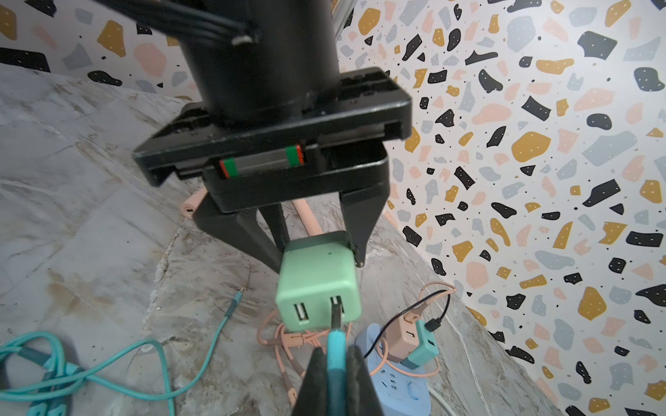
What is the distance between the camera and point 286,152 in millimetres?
93

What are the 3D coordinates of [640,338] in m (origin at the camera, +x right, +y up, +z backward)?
(0.584, -0.232, -0.473)

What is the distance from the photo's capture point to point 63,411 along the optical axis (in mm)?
174

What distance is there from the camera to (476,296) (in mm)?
626

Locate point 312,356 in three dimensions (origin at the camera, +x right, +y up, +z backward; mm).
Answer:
(-7, -47, -86)

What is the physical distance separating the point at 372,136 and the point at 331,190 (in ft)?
0.080

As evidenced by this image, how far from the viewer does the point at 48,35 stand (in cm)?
42.1

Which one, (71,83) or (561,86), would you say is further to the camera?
(561,86)

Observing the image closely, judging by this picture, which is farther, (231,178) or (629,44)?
(629,44)

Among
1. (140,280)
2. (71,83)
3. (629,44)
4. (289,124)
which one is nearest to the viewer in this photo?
(289,124)

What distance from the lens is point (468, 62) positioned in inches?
22.96

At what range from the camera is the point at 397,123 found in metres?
0.091

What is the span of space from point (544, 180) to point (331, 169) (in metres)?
0.623

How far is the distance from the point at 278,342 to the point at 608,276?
63.4 centimetres

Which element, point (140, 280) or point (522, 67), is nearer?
point (140, 280)

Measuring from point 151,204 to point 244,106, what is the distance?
12.46 inches

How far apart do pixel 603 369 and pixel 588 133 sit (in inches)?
17.48

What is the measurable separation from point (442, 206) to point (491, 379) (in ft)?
1.158

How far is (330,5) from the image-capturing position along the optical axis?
0.090 m

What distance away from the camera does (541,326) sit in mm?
557

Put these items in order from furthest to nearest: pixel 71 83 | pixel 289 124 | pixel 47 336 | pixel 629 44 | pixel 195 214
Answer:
pixel 629 44, pixel 71 83, pixel 47 336, pixel 195 214, pixel 289 124

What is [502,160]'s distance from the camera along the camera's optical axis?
57.0 centimetres

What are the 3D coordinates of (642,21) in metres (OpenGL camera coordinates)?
(0.531, 0.299, -0.437)
